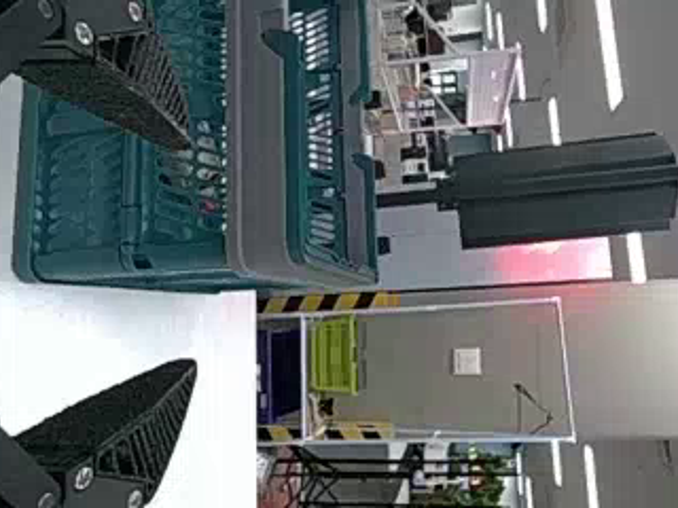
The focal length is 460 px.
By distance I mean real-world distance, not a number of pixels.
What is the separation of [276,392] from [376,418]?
0.560m

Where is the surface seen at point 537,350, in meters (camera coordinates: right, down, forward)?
(0.939, 0.456, 2.110)

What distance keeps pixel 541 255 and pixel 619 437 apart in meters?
0.892

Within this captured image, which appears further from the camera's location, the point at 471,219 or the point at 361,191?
the point at 471,219

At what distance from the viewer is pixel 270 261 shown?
333 millimetres

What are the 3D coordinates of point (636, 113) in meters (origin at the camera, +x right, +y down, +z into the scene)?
(2.502, -1.186, 3.653)

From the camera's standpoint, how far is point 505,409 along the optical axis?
2.108 m

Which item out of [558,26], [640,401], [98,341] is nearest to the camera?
[98,341]

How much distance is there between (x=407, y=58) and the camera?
2.057 m

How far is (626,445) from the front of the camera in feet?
10.429

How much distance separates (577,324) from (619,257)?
1608mm

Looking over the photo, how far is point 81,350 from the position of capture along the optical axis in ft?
1.412

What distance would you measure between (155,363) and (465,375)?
1.907 metres

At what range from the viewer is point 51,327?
404 mm

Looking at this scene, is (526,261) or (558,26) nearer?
(526,261)

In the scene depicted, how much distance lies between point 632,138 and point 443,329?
117.6 centimetres

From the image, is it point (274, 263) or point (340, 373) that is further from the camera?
point (340, 373)

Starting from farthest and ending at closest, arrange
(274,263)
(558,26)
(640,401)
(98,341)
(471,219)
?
1. (558,26)
2. (640,401)
3. (471,219)
4. (98,341)
5. (274,263)

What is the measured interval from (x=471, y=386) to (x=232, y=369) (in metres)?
1.761

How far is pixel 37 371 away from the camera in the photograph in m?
0.388

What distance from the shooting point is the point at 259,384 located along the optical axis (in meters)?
1.866

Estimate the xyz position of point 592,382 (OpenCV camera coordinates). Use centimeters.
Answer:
(116.5, 59.0, 202.5)

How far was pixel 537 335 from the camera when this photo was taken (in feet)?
6.958
